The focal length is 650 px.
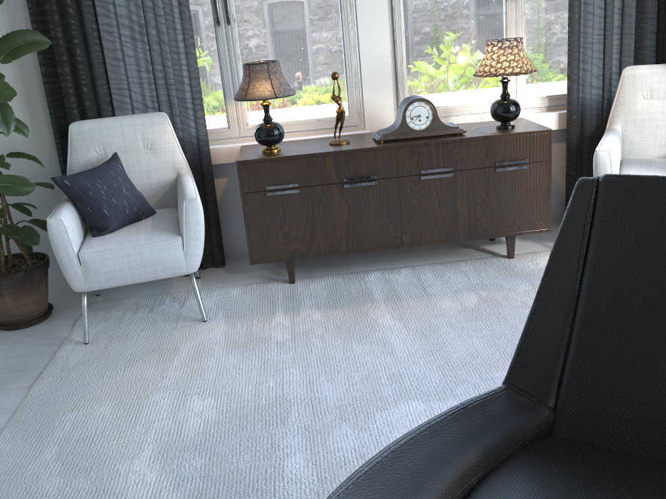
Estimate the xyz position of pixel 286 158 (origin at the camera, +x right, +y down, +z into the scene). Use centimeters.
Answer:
(-20, -39, 282)

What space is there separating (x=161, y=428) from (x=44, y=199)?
1754mm

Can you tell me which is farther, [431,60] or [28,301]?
[431,60]

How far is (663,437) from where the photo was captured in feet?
3.90

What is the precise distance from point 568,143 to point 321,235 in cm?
136

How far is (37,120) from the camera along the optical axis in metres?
3.16

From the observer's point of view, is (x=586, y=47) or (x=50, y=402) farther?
(x=586, y=47)

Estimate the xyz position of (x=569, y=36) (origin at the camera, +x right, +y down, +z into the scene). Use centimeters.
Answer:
(114, -102, 309)

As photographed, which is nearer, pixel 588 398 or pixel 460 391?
pixel 588 398

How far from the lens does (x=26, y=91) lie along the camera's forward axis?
3.11 m

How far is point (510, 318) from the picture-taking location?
2.52 meters

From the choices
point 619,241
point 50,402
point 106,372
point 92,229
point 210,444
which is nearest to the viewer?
point 619,241

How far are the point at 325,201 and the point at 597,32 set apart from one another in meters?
1.57

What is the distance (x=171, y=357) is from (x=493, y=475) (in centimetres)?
156

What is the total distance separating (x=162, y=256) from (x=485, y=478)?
177 centimetres

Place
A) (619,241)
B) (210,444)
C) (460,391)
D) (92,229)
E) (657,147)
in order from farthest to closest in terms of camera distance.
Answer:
1. (657,147)
2. (92,229)
3. (460,391)
4. (210,444)
5. (619,241)

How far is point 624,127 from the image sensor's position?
3.14 metres

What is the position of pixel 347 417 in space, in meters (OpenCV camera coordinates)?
(0.04, 0.51, 1.99)

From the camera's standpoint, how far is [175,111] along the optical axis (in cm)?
309

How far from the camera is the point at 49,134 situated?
3.19 metres

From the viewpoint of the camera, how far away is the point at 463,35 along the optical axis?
3.20 m

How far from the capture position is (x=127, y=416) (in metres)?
2.12

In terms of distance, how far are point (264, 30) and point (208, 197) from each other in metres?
0.85
